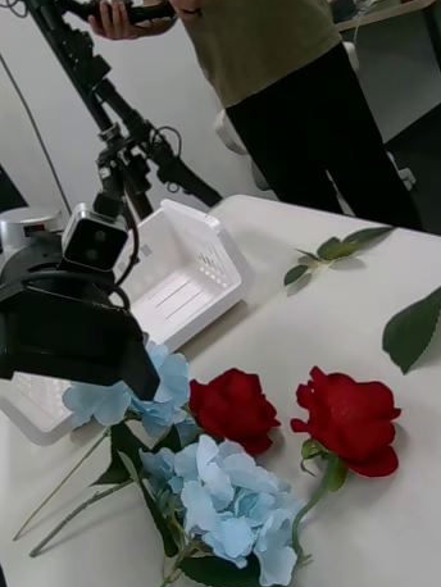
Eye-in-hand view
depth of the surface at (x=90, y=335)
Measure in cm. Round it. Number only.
34

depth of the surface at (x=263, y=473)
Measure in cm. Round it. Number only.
40

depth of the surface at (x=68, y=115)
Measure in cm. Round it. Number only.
209

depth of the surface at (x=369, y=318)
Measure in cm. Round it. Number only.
54

